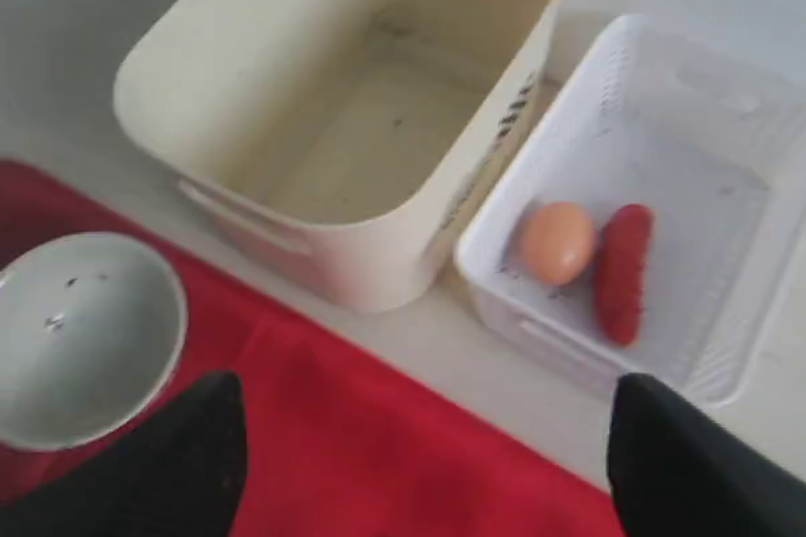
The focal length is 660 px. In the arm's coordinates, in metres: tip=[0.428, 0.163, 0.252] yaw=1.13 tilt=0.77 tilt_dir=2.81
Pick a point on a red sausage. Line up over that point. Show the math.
Red sausage: at (625, 275)
Going straight down, the gripper lands at: (465, 489)
Error right in the image ≈ 0.097 m
Error up in the image ≈ 0.120 m
Image right, in the arm's axes = (cos(yaw), sin(yaw)) = (cos(1.13), sin(1.13)) = (0.427, 0.904)
Image up, in the arm's axes = (-sin(yaw), cos(yaw)) = (-0.904, 0.427)
Move = error right * image right + error up * image up = 0.097 * (0.427, 0.904) + 0.120 * (-0.904, 0.427) = (-0.067, 0.139) m
New position = tip + move = (0.428, 0.163) + (-0.067, 0.139) = (0.361, 0.302) m
Length of the move = sqrt((-0.067)^2 + 0.139^2) = 0.154 m
Lined up to begin with (within 0.02 m)? 0.154 >= 0.02, so no
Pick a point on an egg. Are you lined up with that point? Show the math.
Egg: at (556, 243)
Going straight down, the gripper lands at: (465, 489)
Error right in the image ≈ 0.057 m
Error up in the image ≈ 0.137 m
Image right, in the arm's axes = (cos(yaw), sin(yaw)) = (cos(1.13), sin(1.13)) = (0.427, 0.904)
Image up, in the arm's axes = (-sin(yaw), cos(yaw)) = (-0.904, 0.427)
Move = error right * image right + error up * image up = 0.057 * (0.427, 0.904) + 0.137 * (-0.904, 0.427) = (-0.100, 0.110) m
New position = tip + move = (0.428, 0.163) + (-0.100, 0.110) = (0.328, 0.273) m
Length of the move = sqrt((-0.100)^2 + 0.110^2) = 0.149 m
Lined up (within 0.02 m)? 0.149 >= 0.02, so no
